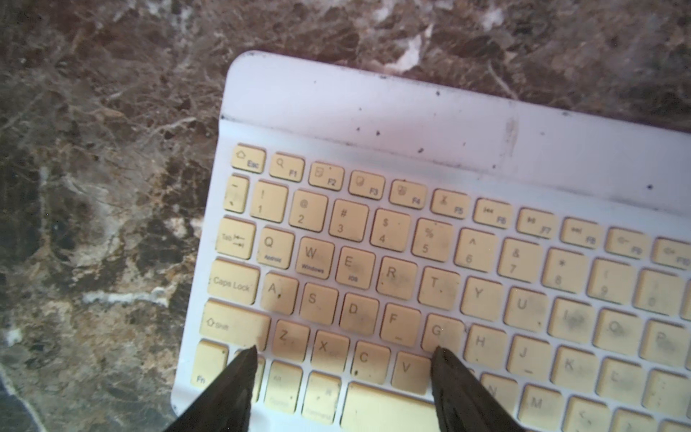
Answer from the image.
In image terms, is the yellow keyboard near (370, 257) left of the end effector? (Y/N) N
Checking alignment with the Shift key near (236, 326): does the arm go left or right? left
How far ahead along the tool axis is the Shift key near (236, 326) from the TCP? 0.009 metres
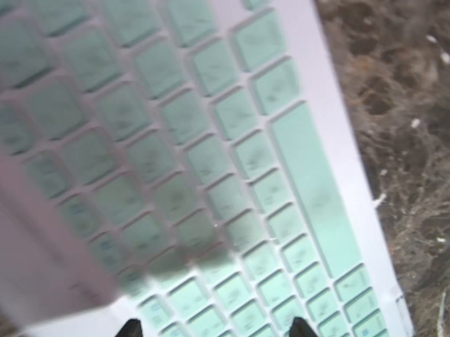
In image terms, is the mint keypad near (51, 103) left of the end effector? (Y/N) Y
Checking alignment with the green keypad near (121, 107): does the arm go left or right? left
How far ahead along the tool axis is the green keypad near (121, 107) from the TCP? 0.036 metres
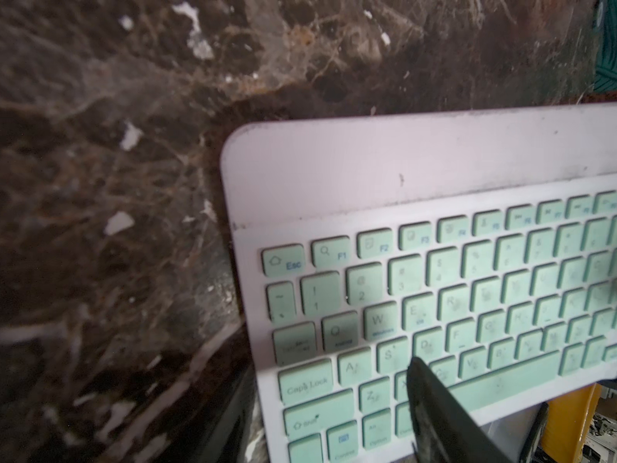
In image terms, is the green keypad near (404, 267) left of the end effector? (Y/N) N
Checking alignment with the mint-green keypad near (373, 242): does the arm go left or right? right
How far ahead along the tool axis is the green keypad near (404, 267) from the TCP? 0.015 metres
